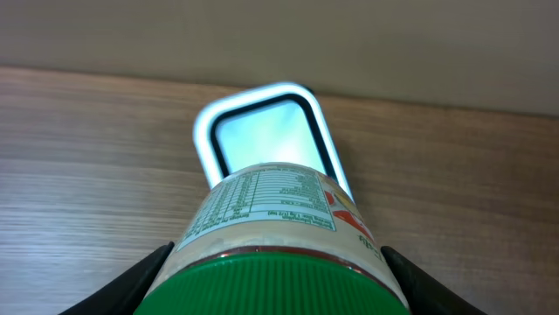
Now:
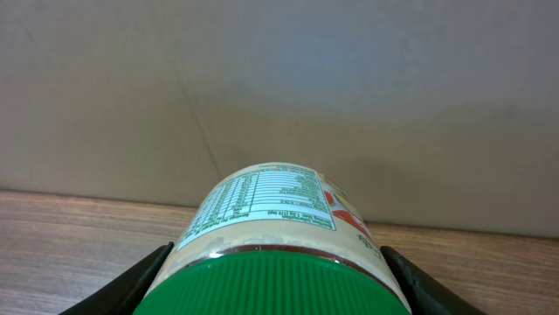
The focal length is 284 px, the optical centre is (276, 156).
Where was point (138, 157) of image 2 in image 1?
[97, 15]
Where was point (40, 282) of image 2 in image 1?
out of view
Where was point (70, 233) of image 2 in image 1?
[16, 103]
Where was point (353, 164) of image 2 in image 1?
[315, 33]
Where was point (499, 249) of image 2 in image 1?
[409, 113]
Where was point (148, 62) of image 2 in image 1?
out of view
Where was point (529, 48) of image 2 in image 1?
out of view
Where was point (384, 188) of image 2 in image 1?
[337, 59]
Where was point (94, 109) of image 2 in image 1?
out of view
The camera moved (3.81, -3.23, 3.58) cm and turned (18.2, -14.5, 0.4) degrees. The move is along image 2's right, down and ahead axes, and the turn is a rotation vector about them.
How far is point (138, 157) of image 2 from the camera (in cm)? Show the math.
In image 1: (97, 15)
Lens distortion: small
Without the rotation = (97, 15) rotated by (-18.2, 14.5, -0.4) degrees = (196, 125)
Parallax in x = 196 - 138 = 58 px
Pixels from centre = 196 - 276 = -80 px
Depth = (focal length · move right - pixels from centre · move ahead) / parallax = (284 · 3.81 - (-80) · 3.58) / 58 = (1082.04 - (-286.4)) / 58 = 1368.44 / 58 = 23.6 cm
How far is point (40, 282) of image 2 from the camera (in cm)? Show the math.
In image 1: out of view, so can't triangulate
Depth ≈ 25.5 cm
